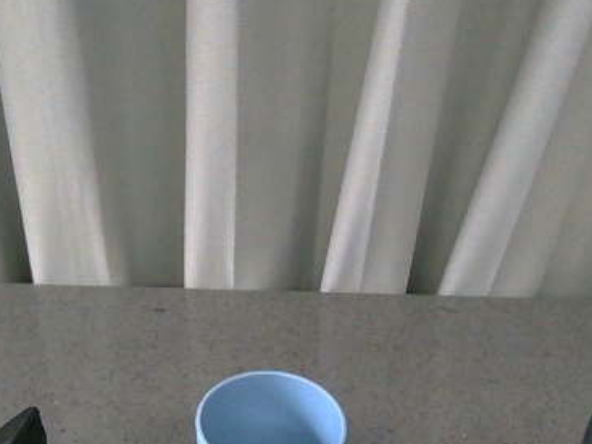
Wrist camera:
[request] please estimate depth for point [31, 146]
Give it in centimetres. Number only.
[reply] 55.6
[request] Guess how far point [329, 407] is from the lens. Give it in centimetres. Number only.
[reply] 34.2
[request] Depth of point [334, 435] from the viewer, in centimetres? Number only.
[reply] 33.6
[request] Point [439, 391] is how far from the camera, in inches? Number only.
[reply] 20.5
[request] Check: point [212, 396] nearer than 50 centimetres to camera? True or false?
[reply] True.
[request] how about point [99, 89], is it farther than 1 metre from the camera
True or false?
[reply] False.
